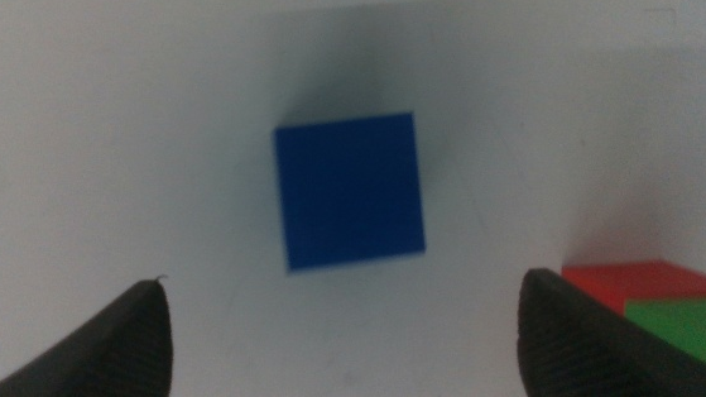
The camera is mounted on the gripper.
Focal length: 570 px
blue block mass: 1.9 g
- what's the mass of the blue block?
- 1.9 g
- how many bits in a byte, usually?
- 8 bits
- How wide do my fingers need to spread to hold the blue cube at column 347, row 190? I need it in centimetres.
- approximately 5.1 cm
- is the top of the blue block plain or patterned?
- plain
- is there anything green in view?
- Yes, there's a green block face at the lower right edge.
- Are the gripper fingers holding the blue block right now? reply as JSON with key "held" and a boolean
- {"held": false}
